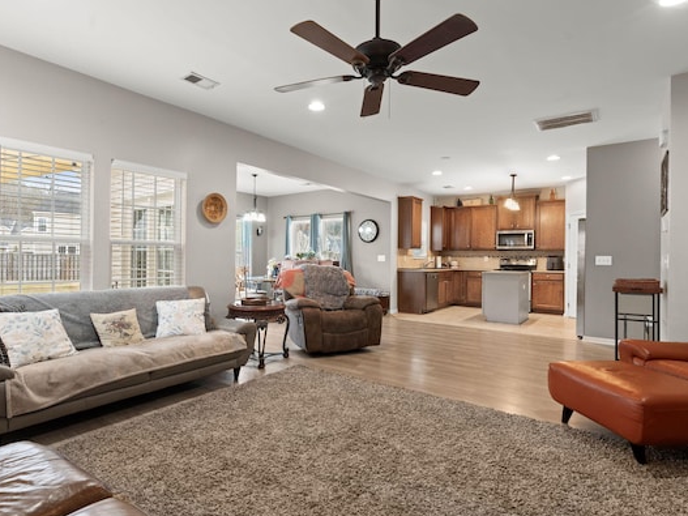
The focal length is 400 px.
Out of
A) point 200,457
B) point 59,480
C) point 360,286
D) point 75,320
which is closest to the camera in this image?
point 59,480

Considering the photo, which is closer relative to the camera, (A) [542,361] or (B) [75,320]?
(B) [75,320]

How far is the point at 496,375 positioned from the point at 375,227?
5.22 meters

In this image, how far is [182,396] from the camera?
3372 mm

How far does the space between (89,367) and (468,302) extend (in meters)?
8.70

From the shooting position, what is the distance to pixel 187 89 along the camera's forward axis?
3825mm

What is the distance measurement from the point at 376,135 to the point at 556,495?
4385mm

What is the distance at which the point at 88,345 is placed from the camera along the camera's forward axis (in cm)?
314

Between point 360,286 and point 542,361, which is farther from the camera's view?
point 360,286

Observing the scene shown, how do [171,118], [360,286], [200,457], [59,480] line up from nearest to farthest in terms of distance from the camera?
[59,480], [200,457], [171,118], [360,286]

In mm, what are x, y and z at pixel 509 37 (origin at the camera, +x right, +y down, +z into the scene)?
(1196, -1603, 3013)

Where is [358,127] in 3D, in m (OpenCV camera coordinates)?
(0.17, -1.62, 5.04)

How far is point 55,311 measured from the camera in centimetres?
294

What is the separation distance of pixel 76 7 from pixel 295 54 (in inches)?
59.6

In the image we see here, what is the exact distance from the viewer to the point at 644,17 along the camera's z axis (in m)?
2.81

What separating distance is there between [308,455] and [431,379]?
1946mm

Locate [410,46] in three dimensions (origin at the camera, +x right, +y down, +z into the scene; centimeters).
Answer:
(36, -115, 223)

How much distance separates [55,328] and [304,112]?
3.18 metres

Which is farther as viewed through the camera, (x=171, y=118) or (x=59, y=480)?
(x=171, y=118)

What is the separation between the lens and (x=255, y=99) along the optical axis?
13.5ft

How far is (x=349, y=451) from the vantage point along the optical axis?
2446mm

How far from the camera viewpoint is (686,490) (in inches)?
84.3

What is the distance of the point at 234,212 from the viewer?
4906 millimetres
